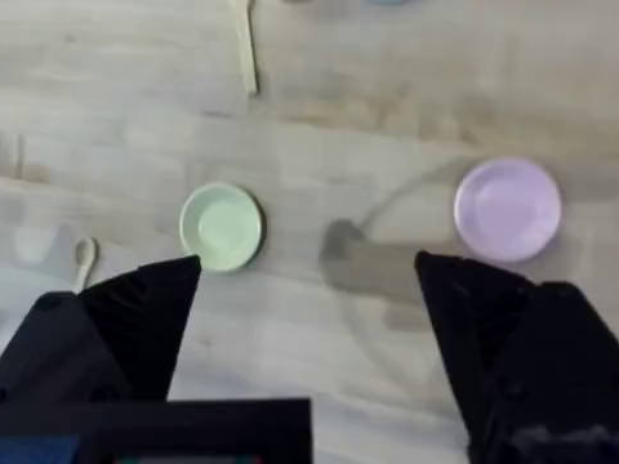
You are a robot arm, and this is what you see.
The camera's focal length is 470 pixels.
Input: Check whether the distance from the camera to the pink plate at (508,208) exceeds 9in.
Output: Yes.
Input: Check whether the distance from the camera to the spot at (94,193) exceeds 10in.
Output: Yes.
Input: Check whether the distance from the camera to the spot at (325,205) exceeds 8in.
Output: Yes.
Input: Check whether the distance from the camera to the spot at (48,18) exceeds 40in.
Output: No.
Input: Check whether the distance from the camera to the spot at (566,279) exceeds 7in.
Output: Yes.
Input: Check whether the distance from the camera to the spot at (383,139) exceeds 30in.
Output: No.
